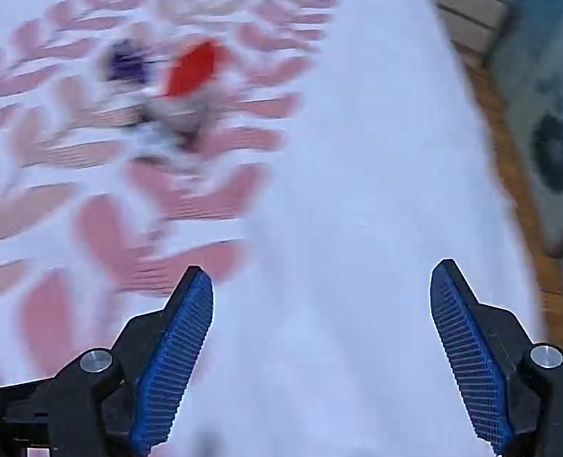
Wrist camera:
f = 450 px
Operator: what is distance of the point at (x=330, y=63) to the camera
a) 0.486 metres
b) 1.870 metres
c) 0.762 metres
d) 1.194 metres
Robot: a
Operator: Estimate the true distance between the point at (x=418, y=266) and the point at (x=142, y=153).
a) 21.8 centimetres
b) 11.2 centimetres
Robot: a
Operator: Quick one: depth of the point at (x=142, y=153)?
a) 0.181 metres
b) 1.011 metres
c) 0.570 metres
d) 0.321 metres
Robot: d
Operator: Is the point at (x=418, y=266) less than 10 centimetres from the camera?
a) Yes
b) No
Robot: b
